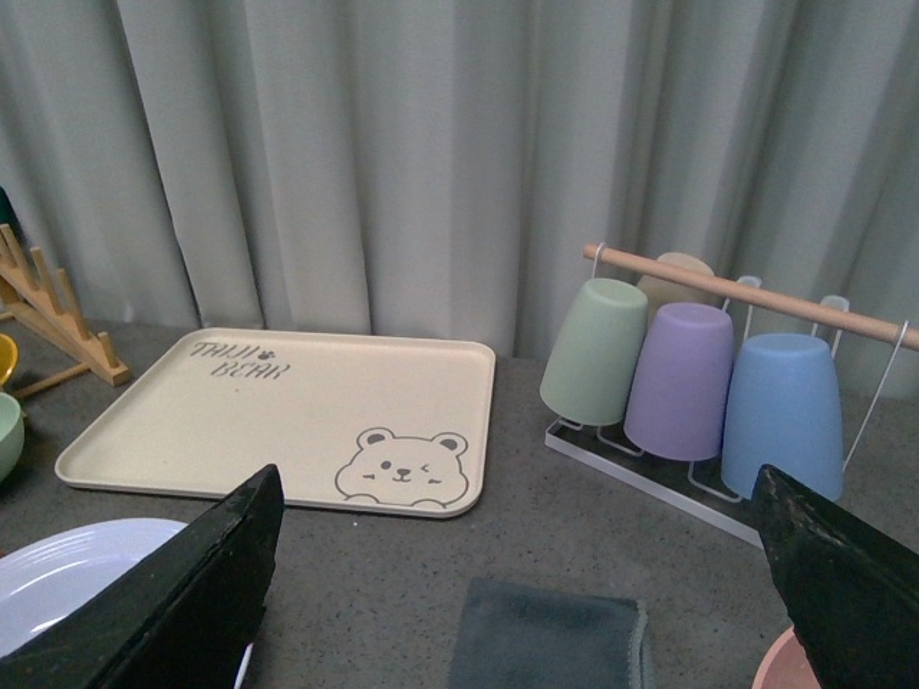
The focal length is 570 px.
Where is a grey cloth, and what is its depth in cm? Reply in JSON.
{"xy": [527, 638], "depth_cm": 36.0}
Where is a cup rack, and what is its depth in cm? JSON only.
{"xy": [694, 488], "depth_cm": 47.8}
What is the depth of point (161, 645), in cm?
6.6
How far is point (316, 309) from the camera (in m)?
0.695
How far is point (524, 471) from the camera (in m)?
0.513
